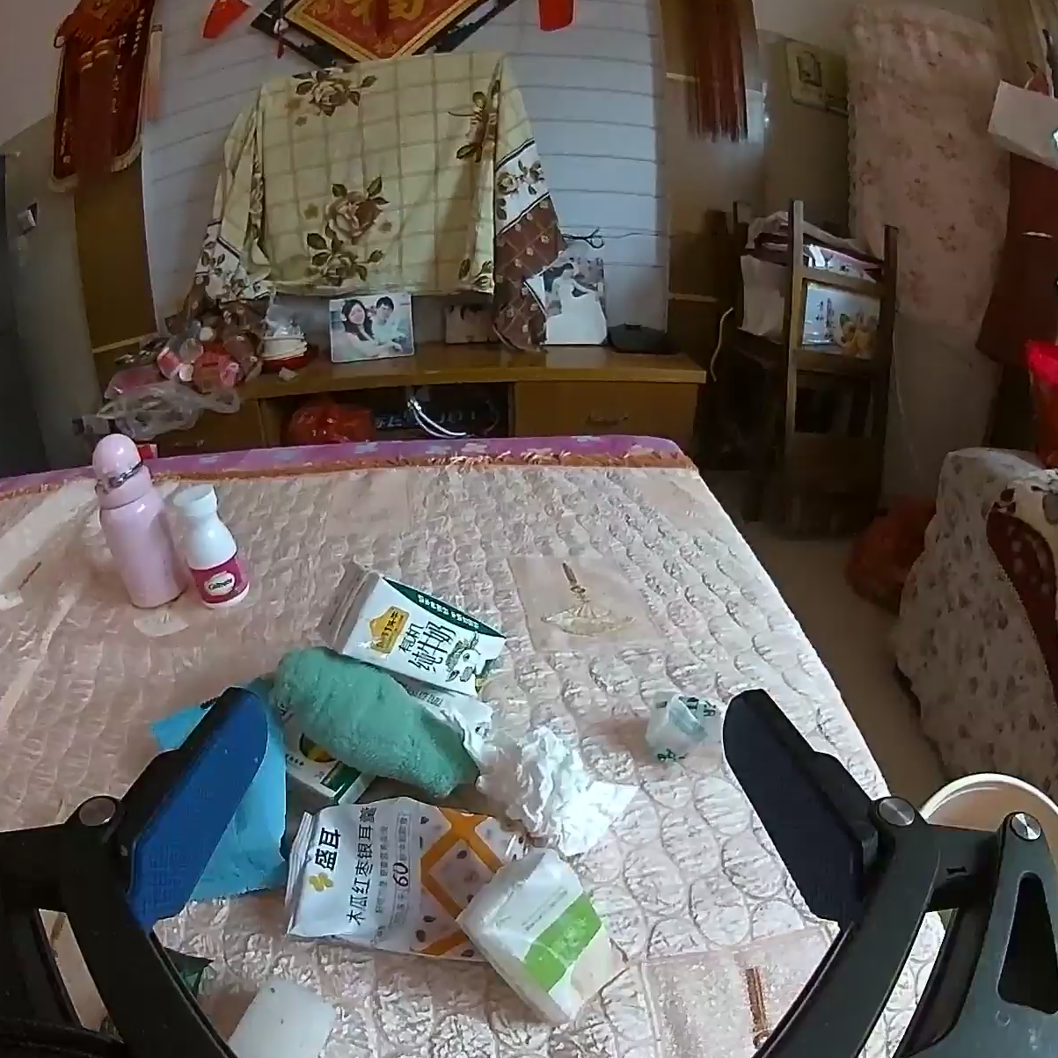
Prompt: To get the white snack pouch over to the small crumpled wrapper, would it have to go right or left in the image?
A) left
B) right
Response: B

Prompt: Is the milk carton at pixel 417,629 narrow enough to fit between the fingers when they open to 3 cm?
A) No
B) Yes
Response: A

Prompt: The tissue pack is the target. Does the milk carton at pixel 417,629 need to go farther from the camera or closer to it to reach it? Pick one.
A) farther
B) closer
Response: B

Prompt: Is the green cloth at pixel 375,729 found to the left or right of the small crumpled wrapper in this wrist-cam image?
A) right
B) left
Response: B

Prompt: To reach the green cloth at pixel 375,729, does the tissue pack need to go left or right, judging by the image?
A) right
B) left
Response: B

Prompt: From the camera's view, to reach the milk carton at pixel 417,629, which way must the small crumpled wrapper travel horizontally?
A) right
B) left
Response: B

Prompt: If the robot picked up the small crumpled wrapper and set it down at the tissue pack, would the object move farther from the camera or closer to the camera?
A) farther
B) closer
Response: B

